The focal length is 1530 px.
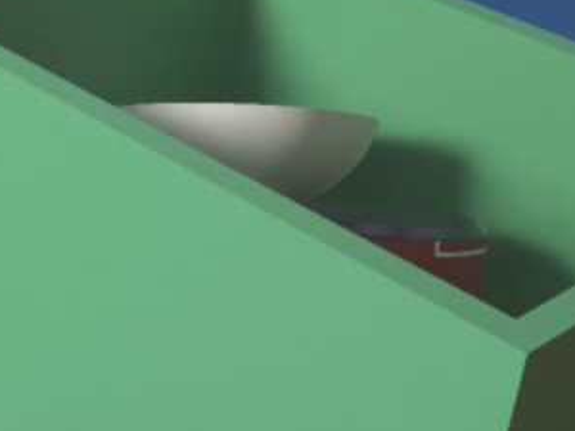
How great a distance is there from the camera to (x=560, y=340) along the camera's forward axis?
1.436ft

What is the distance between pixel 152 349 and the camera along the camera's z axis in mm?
537

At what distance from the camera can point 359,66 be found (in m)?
0.69

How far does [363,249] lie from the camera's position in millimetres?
464

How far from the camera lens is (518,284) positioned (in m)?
0.66
